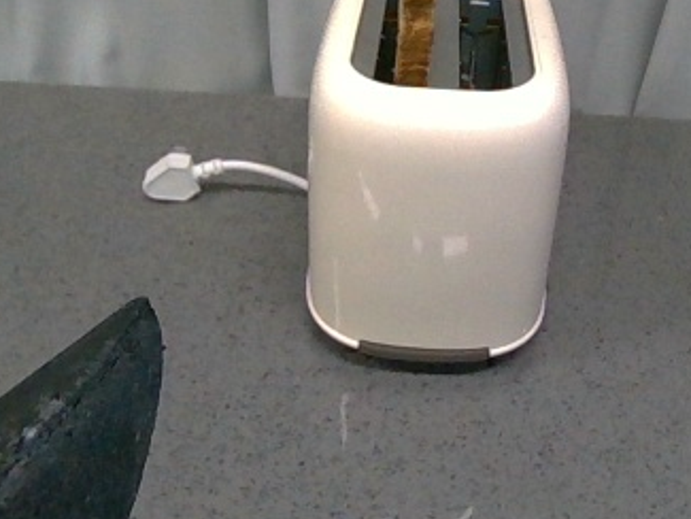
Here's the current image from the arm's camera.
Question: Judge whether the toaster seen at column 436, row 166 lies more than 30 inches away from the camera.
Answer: No

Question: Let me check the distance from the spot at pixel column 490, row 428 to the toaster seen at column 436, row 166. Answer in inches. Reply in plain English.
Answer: Taking depth into account, the spot at pixel column 490, row 428 and the toaster seen at column 436, row 166 are 6 inches apart.

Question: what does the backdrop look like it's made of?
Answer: Pale fabric, like a curtain

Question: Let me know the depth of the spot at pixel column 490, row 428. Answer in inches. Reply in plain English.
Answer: The spot at pixel column 490, row 428 is at a depth of 17 inches.

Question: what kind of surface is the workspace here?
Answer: Grey speckled countertop or tabletop

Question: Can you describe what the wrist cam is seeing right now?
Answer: A glossy white toaster stands on a speckled grey surface with a slice of bread in one slot and the other slot apparently empty. Its white cord and plug lie loose to the left, and pale curtain-like fabric hangs behind. A dark, pointed gripper finger pokes in at the lower left.

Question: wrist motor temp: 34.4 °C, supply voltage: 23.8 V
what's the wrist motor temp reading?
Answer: 34.4 °C

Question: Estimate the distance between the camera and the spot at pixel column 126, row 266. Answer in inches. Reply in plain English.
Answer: Measured from the camera, the spot at pixel column 126, row 266 is 21 inches away.

